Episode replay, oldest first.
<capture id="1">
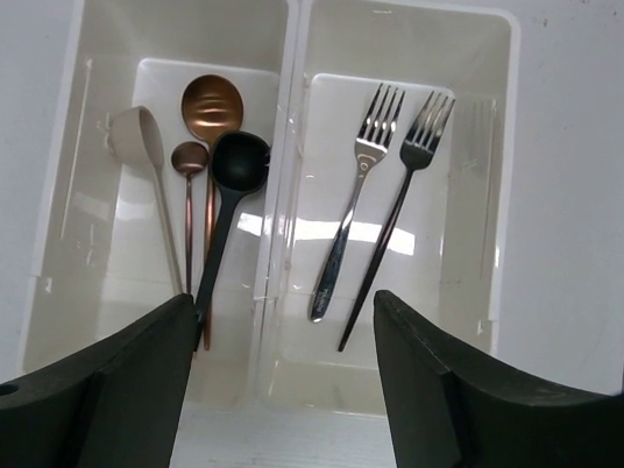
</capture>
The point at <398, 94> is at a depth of 38 centimetres.
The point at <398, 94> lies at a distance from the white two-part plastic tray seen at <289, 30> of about 12 centimetres.
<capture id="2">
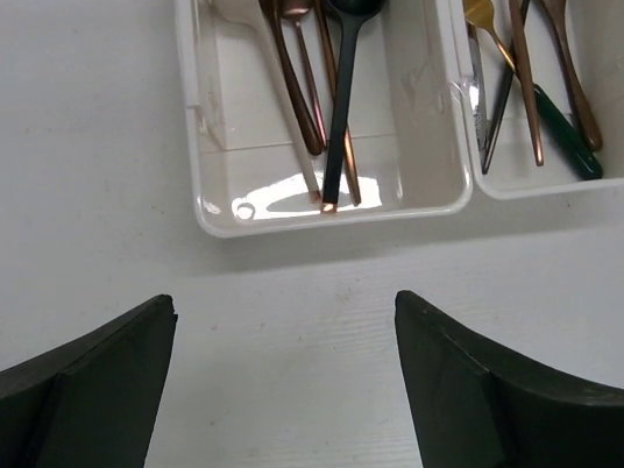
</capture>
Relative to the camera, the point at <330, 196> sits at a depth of 31 centimetres.
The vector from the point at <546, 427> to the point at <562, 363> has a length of 31 centimetres.
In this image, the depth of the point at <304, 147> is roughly 32 centimetres.
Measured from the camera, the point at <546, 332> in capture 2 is 33 centimetres away.
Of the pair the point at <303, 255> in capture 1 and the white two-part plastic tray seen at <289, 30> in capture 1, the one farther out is the point at <303, 255> in capture 1.
